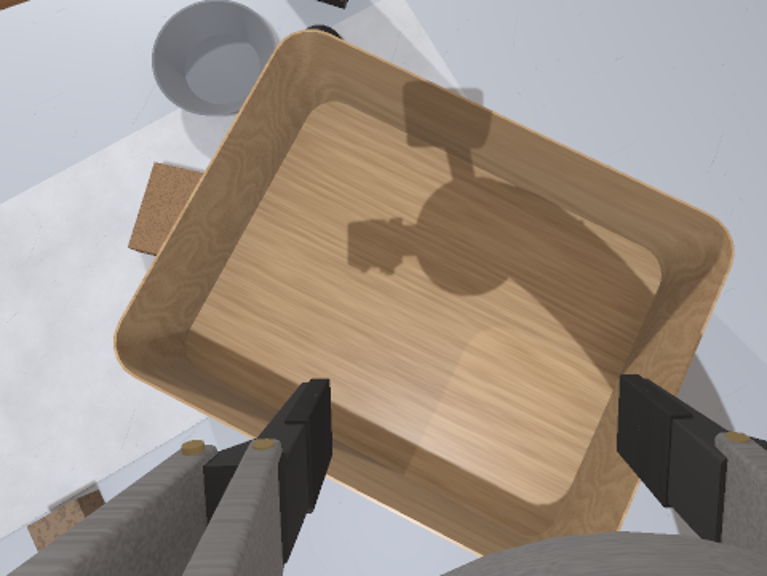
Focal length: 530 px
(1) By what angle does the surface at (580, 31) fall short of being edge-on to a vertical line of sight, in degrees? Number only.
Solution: 90
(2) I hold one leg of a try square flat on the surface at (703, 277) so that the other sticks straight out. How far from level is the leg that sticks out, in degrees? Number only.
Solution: 0
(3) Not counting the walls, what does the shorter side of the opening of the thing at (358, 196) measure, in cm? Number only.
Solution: 26
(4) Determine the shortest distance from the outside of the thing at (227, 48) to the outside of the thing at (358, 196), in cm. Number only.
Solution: 3
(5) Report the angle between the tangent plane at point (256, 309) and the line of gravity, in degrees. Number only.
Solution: 90
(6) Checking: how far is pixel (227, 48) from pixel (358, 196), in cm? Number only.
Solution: 18
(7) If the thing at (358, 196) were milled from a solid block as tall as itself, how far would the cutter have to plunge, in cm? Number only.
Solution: 10
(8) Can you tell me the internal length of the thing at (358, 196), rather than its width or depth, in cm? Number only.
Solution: 34
